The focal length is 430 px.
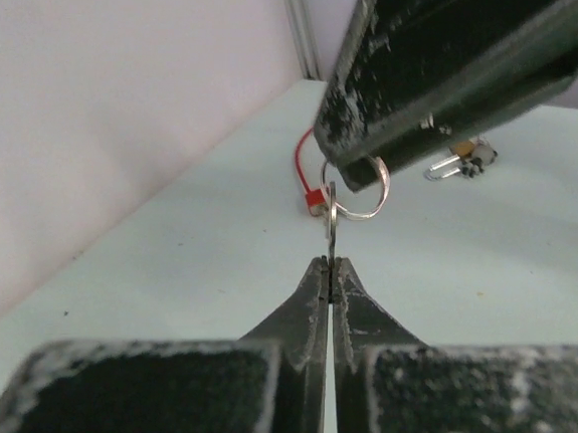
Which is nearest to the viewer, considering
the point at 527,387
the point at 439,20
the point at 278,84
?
the point at 527,387

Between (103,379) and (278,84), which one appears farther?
(278,84)

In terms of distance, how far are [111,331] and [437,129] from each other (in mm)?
464

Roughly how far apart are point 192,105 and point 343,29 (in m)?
0.321

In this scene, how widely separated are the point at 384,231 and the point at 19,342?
42.7 centimetres

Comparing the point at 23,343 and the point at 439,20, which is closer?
the point at 439,20

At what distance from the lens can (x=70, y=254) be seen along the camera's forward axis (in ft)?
2.002

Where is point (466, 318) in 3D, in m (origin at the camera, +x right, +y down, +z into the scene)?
(0.164, 0.094, 0.381)

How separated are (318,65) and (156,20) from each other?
35.8 cm

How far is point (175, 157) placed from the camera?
0.698 metres

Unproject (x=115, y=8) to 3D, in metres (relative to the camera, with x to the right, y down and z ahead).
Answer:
(-0.221, -0.268, 0.580)

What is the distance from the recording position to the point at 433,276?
426mm

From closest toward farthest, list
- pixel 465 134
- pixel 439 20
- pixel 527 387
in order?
pixel 527 387
pixel 439 20
pixel 465 134

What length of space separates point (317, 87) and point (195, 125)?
24.5cm

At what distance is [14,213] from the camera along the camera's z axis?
55.0cm

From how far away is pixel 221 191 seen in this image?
636 millimetres

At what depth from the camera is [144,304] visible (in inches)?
20.01

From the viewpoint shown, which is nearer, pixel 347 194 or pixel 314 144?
pixel 347 194

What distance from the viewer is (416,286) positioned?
42.3cm

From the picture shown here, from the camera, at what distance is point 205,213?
1.991 ft

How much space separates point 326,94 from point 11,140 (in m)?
0.535

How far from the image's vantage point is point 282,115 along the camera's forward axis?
0.768 metres

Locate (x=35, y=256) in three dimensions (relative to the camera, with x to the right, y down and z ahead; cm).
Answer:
(-31.5, 5.0, 57.9)
